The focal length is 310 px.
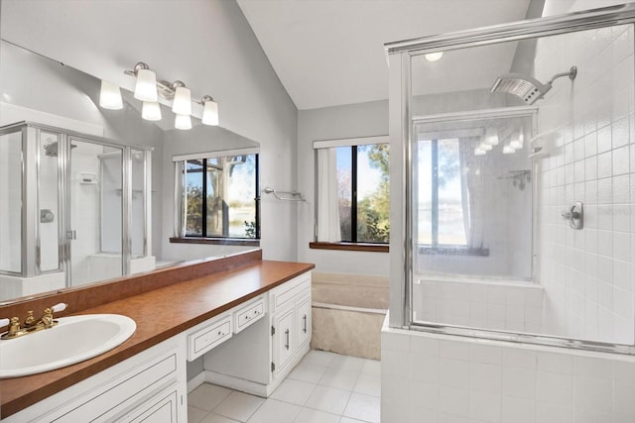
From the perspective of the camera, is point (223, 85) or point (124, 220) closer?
point (124, 220)

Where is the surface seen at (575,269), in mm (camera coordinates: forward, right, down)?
(1559, 1321, 299)

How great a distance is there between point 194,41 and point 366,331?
261 centimetres

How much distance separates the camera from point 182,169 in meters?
2.06

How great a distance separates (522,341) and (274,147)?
8.52ft

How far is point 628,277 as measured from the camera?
122cm

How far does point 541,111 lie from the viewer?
167 centimetres

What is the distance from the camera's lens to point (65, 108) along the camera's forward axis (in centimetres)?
139

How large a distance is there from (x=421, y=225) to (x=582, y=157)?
818mm

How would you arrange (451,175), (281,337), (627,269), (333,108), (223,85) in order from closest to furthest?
(627,269) → (451,175) → (281,337) → (223,85) → (333,108)

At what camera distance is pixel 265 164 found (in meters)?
2.98

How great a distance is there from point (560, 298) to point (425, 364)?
879mm

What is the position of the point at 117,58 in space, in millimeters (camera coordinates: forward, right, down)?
(1662, -1089, -833)

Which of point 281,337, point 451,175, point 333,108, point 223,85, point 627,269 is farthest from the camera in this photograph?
point 333,108

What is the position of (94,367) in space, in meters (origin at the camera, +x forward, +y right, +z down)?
(0.91, -0.67, 0.47)

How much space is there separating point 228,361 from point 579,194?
2.30 metres

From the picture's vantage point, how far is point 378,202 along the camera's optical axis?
11.4 feet

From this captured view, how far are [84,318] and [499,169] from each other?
2.08m

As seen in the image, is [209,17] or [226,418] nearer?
[226,418]

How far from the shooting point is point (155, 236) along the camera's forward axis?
185 cm

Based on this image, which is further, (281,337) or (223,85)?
(223,85)

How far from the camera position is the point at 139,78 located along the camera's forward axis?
1722 mm

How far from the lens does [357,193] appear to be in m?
3.55
